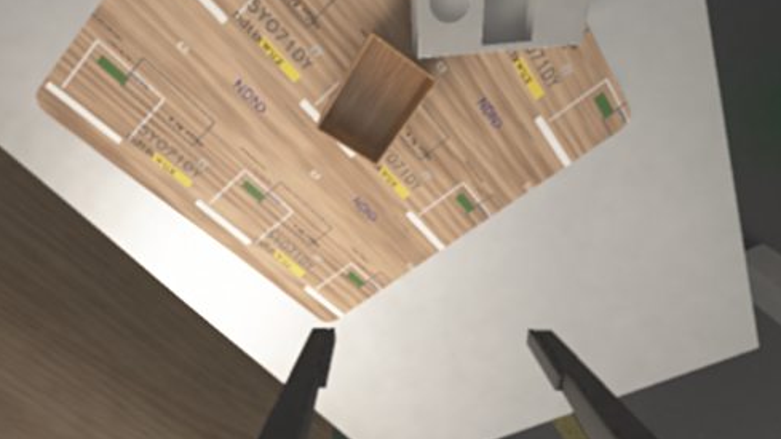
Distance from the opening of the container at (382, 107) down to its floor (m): 0.04
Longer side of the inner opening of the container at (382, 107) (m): 0.09
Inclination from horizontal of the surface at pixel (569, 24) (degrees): 0
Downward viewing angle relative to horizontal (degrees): 59
